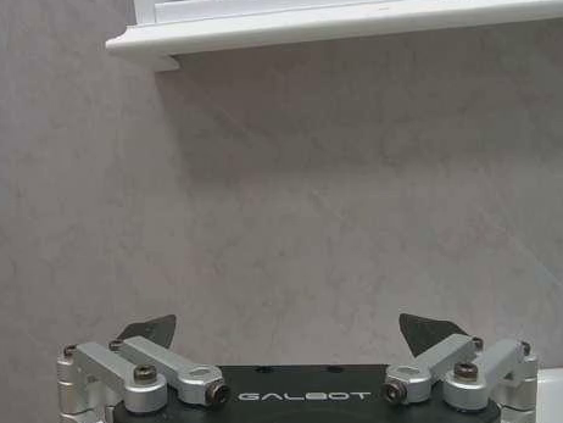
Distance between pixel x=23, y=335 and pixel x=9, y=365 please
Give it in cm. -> 4.6 cm.
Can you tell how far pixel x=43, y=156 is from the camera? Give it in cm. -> 53.6 cm.
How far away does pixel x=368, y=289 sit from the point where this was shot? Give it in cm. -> 54.9 cm.
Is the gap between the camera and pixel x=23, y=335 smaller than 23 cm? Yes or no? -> No.
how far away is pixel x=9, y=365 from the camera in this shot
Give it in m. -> 0.580 m.
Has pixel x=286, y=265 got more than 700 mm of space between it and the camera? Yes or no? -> No.
